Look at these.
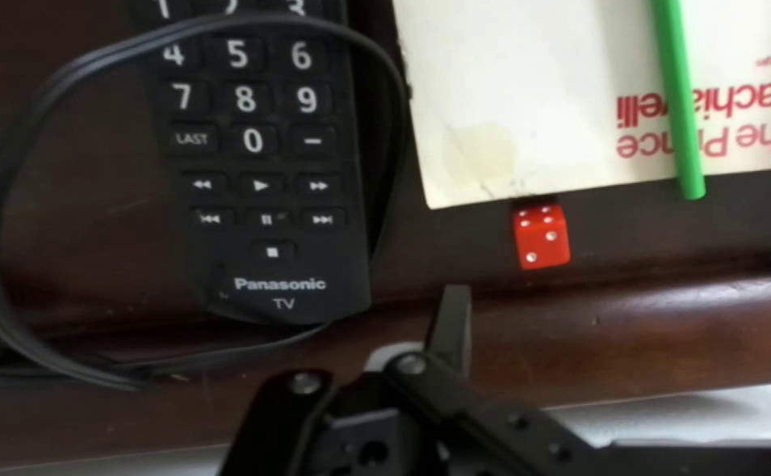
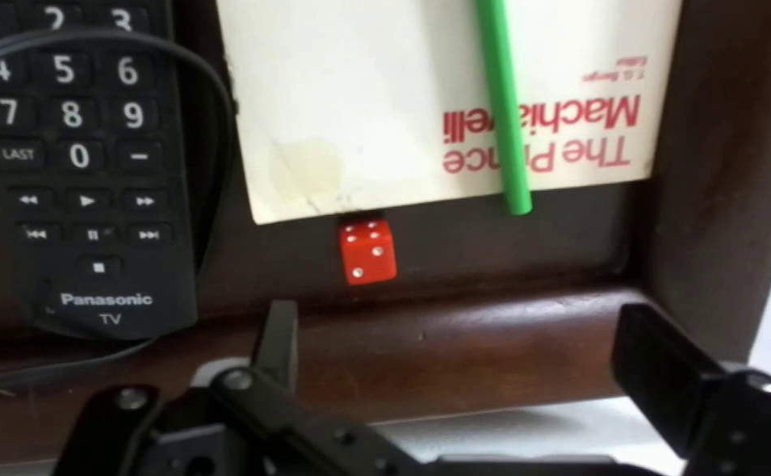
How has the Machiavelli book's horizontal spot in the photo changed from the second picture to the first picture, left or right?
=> right
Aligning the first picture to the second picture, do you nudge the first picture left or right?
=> left
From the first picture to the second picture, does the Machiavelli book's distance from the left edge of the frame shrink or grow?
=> shrink
